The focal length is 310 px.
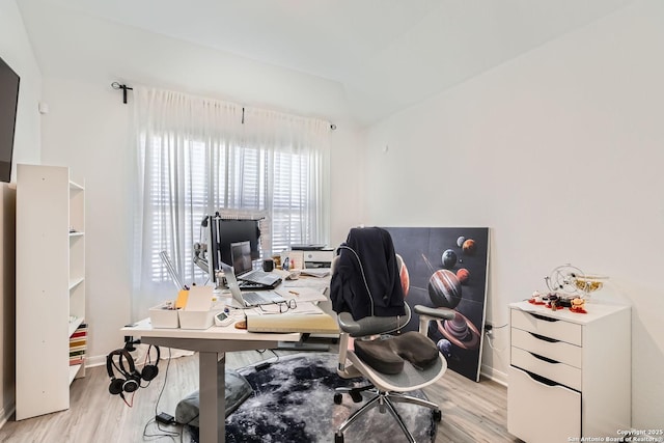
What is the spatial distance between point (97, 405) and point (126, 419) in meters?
0.37

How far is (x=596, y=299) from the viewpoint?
1.96m

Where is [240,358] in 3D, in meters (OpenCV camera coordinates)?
(-0.90, 1.34, 2.99)

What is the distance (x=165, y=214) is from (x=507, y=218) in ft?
10.3

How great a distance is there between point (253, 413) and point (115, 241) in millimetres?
2059

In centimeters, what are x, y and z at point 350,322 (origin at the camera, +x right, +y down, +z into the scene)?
(10, 57, 174)

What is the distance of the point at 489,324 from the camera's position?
2.60 meters

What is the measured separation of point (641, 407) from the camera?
1786mm

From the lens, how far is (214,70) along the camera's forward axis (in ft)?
10.4

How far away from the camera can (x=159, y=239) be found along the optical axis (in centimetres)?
301

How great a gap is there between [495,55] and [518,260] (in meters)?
1.68

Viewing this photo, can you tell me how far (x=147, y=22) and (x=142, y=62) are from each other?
386 millimetres

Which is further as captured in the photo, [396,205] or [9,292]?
[396,205]

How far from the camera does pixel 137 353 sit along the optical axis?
291 centimetres

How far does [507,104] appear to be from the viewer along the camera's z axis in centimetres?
252

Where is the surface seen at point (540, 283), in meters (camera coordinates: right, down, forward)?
(1.55, 0.46, 2.28)

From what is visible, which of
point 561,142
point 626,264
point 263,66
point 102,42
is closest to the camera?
point 626,264

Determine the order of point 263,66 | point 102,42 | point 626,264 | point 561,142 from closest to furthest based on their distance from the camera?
point 626,264 → point 561,142 → point 102,42 → point 263,66

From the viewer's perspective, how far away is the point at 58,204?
84.4 inches

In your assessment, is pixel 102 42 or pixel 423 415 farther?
pixel 102 42

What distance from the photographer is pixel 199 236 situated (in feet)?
10.4

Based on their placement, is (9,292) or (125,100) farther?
(125,100)

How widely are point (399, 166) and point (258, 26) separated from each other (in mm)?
2042
